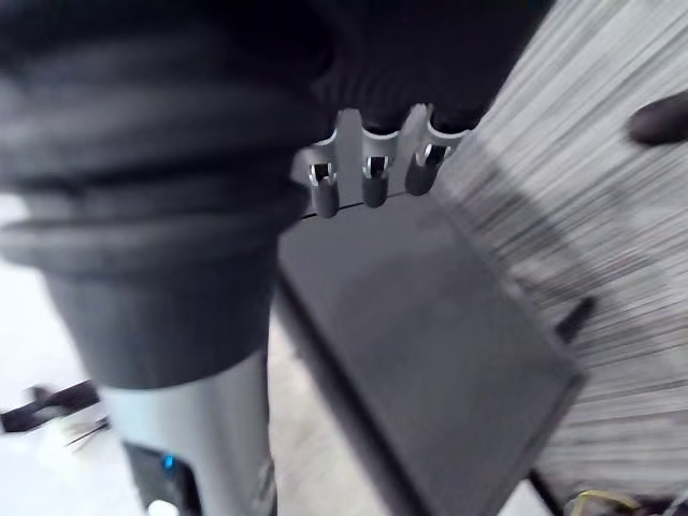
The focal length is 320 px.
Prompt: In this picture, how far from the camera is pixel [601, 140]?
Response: about 543 millimetres

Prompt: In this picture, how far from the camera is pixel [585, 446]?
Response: about 748 millimetres

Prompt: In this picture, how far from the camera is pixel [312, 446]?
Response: about 291 millimetres

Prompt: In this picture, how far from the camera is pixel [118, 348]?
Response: about 82 millimetres

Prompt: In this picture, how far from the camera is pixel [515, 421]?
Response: about 394 millimetres

